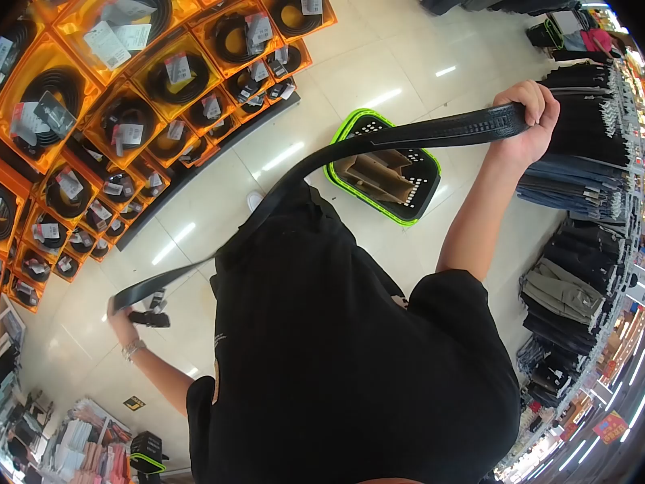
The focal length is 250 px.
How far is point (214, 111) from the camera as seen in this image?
657 millimetres

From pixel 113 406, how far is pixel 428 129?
3.447m

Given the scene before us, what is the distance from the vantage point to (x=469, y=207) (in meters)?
0.282

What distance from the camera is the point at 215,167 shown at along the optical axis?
125.2 centimetres

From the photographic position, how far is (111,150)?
1.235 ft

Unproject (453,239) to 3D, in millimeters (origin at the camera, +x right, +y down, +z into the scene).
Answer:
(189, -6, 326)

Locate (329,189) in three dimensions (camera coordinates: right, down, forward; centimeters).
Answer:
(4.1, -31.1, 146.8)

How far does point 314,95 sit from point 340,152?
3.666 feet

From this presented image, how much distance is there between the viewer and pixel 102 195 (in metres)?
0.579

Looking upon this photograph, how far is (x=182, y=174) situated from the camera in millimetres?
1160

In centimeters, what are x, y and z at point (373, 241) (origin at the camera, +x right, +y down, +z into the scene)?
(36.0, -0.7, 174.3)

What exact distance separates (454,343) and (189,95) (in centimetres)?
62.5

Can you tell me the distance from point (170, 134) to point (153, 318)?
1.801ft

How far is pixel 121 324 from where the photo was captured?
38.5cm

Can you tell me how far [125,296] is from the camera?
37.9 cm

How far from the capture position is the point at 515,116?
173 mm
